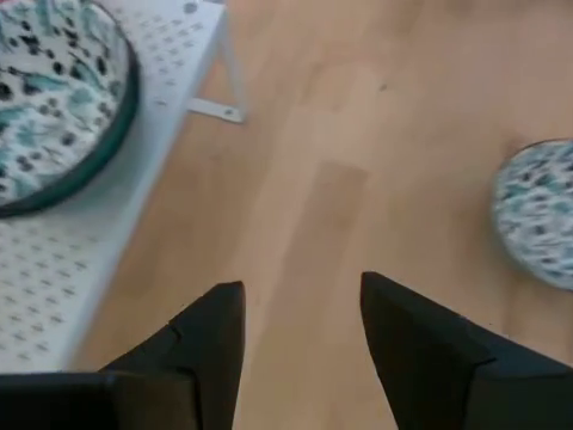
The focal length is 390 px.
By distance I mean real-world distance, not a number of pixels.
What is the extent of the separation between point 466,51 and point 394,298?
39.7 centimetres

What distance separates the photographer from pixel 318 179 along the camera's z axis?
0.366m

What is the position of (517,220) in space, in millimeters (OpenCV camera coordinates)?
(194, 5, 335)

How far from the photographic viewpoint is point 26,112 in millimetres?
221

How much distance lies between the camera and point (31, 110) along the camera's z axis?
0.222 meters

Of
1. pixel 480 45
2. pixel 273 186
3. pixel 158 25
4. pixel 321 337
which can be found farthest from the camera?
pixel 480 45

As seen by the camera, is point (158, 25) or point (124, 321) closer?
point (158, 25)

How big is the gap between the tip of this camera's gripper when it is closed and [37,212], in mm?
132

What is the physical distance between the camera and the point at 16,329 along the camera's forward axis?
0.200 metres

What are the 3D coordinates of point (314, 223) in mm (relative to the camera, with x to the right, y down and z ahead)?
(25, 8, 353)

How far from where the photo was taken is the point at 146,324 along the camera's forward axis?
33.1 cm

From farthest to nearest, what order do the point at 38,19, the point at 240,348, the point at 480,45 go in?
the point at 480,45 → the point at 38,19 → the point at 240,348

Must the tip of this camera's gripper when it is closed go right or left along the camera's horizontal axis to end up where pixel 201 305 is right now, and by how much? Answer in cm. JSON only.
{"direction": "left", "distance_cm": 2.2}

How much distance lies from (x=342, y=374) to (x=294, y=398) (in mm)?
43

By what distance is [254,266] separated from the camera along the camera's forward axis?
1.125ft

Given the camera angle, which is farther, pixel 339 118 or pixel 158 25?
pixel 339 118

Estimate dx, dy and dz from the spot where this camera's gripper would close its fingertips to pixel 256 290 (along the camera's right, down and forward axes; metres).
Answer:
(-0.030, 0.046, 0.227)

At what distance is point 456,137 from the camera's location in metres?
0.372

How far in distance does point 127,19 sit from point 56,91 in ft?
0.267

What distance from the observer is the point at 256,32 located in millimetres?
425

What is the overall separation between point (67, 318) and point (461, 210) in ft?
1.037

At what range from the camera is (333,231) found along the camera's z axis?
350 millimetres

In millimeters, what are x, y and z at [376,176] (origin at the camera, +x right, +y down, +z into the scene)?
(83, -36, 364)

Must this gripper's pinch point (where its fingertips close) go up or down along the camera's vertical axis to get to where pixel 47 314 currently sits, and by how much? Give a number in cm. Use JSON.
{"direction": "down", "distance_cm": 3.4}

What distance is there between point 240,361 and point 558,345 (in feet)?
1.043

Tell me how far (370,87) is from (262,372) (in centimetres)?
28.8

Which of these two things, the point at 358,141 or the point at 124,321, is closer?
the point at 124,321
